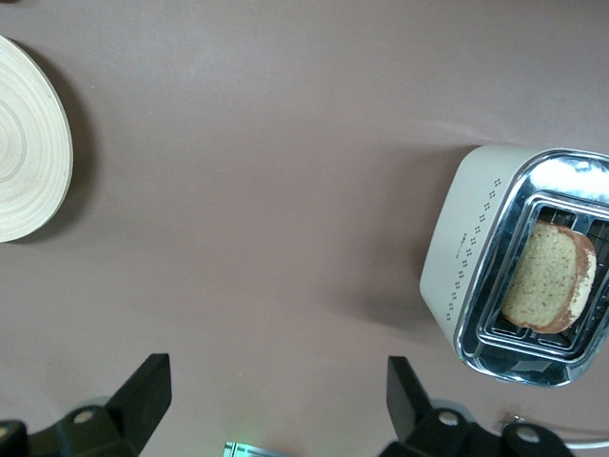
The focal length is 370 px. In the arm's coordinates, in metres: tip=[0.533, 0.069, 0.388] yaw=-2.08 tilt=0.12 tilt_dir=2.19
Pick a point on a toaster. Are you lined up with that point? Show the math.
Toaster: at (518, 262)
Where the gripper would land: (310, 210)
Gap right in the image: about 0.215 m
Gap up in the image: about -0.023 m
Image right, in the arm's axes = (cos(yaw), sin(yaw)) = (cos(-2.08), sin(-2.08)) = (-0.487, -0.873)
Image up, in the arm's axes = (-sin(yaw), cos(yaw)) = (0.873, -0.487)
Move = gap right * image right + gap up * image up = 0.215 * (-0.487, -0.873) + (-0.023) * (0.873, -0.487) = (-0.125, -0.176) m
Target = tip + move = (0.533, 0.069) + (-0.125, -0.176) = (0.408, -0.107) m
Distance to move = sqrt((-0.125)^2 + (-0.176)^2) = 0.216 m
Lined up (within 0.02 m)? 0.216 >= 0.02, so no
